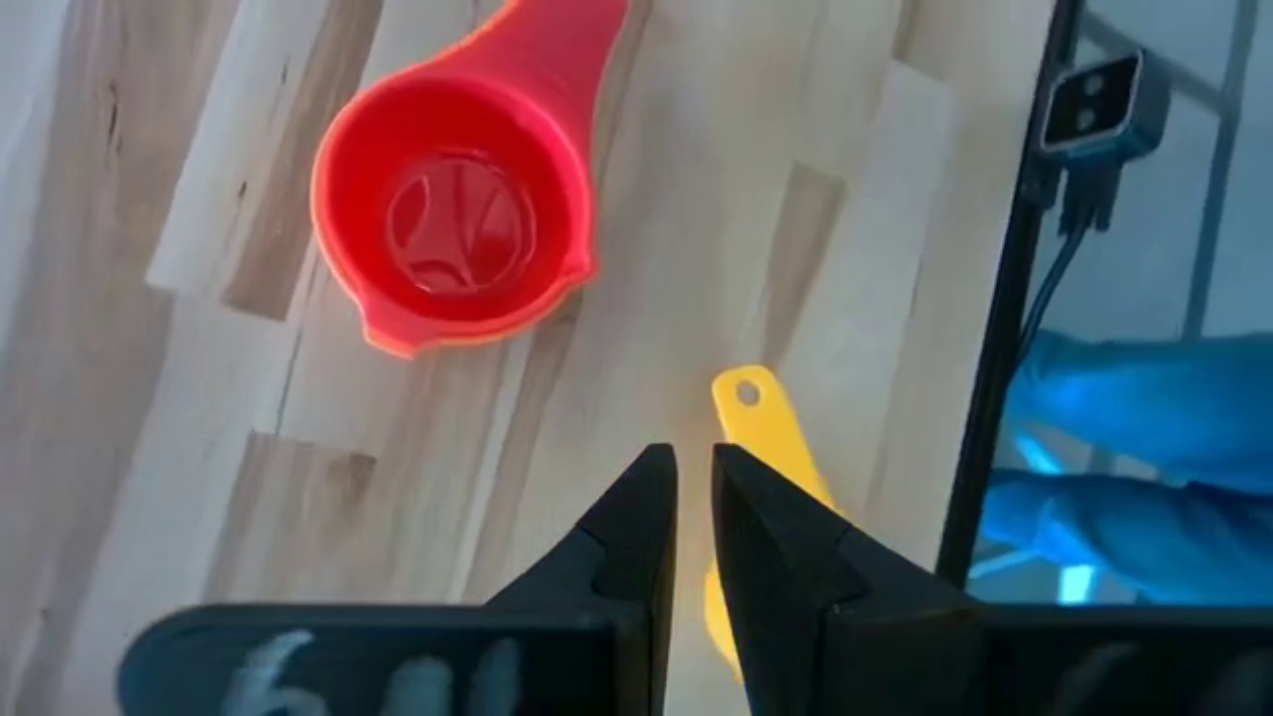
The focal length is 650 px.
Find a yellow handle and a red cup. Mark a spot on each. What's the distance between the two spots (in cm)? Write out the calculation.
Yellow handle: pixel (766, 426), depth ≈ 25.7 cm
Red cup: pixel (460, 221), depth ≈ 23.8 cm
Offset across the image ≈ 14.0 cm
Depth offset = 25.7 − 23.8 = 1.9 cm
Distance = √(offset across the image² + depth offset²) = √(14.0² + 1.9²) = 14.1 cm
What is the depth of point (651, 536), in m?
0.07
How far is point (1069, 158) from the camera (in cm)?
32.5
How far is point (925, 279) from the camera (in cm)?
32.3
